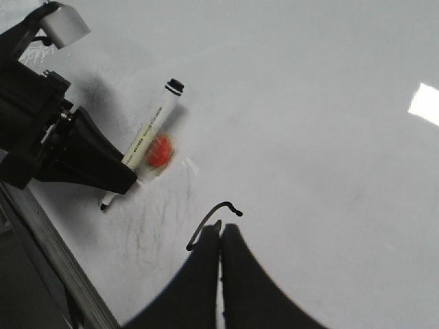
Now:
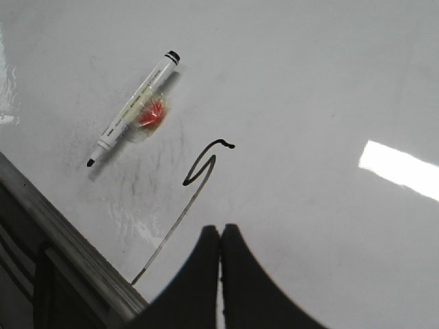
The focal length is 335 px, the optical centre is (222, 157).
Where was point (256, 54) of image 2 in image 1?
[276, 95]
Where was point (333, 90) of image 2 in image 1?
[360, 164]
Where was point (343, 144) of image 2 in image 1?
[363, 241]
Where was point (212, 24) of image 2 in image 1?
[229, 43]
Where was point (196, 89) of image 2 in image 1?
[206, 131]
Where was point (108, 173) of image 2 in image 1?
[115, 218]
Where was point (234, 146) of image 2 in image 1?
[241, 213]
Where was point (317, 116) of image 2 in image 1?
[336, 196]
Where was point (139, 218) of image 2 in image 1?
[143, 277]
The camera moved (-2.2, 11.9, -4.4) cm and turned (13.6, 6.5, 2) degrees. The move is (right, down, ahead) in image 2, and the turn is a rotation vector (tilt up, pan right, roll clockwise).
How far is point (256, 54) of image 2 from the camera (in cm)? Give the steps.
Match in image 1: (276, 95)
Lens distortion: small
Without the rotation = (276, 95) rotated by (-13.6, -6.5, -2) degrees = (236, 174)
Parallax in y = 174 - 54 = 120 px
Pixels from centre = 174 - 157 = 17 px
Depth = (focal length * move down - pixels from centre * move ahead) / parallax = (335 * 11.9 - 17 * (-4.4)) / 120 = (3986.5 - (-74.8)) / 120 = 4061.3 / 120 = 33.8 cm
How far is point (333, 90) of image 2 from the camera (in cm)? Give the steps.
Match in image 1: (360, 164)
Lens distortion: small
Without the rotation = (360, 164) rotated by (-13.6, -6.5, -2) degrees = (322, 239)
Parallax in y = 239 - 90 = 149 px
Pixels from centre = 239 - 157 = 82 px
Depth = (focal length * move down - pixels from centre * move ahead) / parallax = (335 * 11.9 - 82 * (-4.4)) / 149 = (3986.5 - (-360.8)) / 149 = 4347.3 / 149 = 29.2 cm
